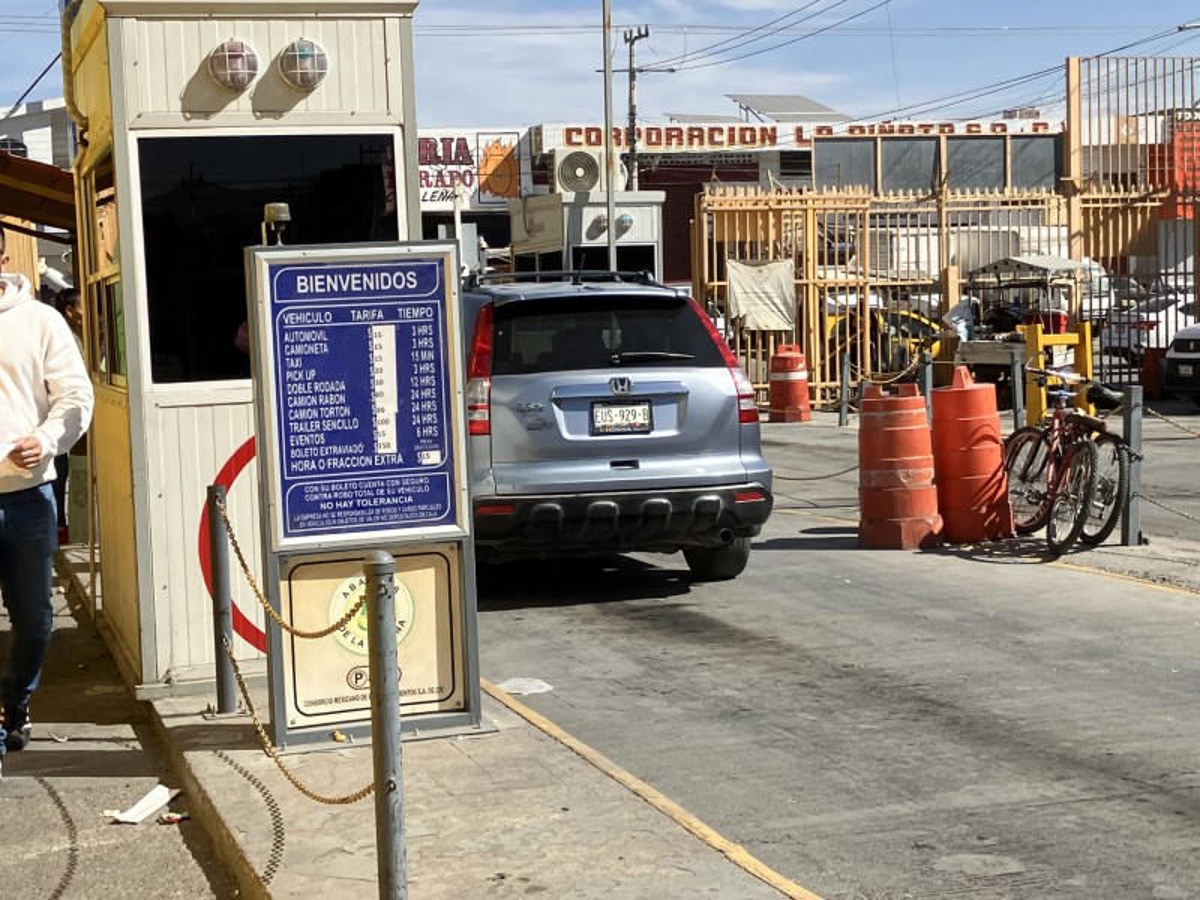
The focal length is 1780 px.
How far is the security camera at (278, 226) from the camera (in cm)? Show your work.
Opposite edges: (279, 202), (275, 245)
Actual size ~ 16.9 cm
Size in pixels = sqrt((279 - 275)**2 + (245 - 202)**2) = 43 px
Distance = focal length * actual size / size in pixels = 1780 * 16.9 / 43 = 699.6 cm
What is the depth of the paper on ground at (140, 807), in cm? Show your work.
Opposite edges: (110, 822), (178, 789)
Actual size ~ 27.4 cm
Size in pixels = sqrt((178 - 110)**2 + (822 - 789)**2) = 76 px
Distance = focal length * actual size / size in pixels = 1780 * 27.4 / 76 = 641.7 cm
